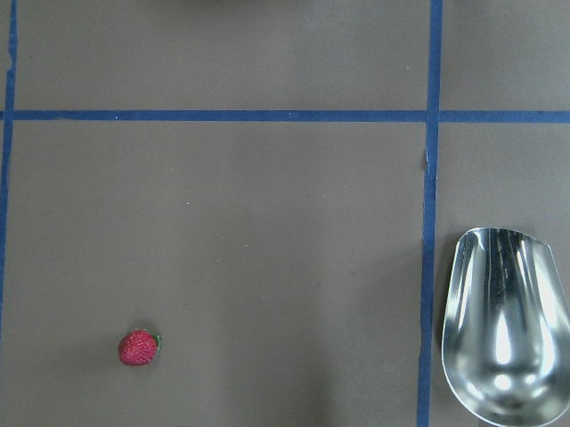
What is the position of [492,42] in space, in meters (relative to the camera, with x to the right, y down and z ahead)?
(0.175, -0.144, 0.347)

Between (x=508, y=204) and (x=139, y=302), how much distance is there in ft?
1.098

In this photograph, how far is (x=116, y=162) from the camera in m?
0.386

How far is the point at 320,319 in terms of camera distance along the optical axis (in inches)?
14.14

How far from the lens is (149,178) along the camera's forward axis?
38.2cm

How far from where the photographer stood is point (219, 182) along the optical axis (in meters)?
0.374

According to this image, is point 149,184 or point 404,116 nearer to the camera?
point 404,116

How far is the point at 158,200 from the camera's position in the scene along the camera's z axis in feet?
1.248

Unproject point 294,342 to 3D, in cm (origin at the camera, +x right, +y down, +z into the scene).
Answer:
(0.7, 11.4, 36.1)

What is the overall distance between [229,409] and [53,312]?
0.189 meters

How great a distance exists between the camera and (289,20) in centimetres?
37.0

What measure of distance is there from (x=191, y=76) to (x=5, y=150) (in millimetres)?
198

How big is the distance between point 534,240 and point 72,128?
42.0 cm

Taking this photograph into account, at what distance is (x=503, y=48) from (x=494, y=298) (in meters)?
0.209

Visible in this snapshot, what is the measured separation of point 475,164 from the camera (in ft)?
1.138

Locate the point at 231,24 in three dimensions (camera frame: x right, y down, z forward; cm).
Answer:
(-5.0, -17.2, 37.6)

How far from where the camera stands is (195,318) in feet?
1.224

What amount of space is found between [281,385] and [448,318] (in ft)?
0.503

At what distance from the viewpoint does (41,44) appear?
1.308ft

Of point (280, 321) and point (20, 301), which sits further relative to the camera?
point (20, 301)
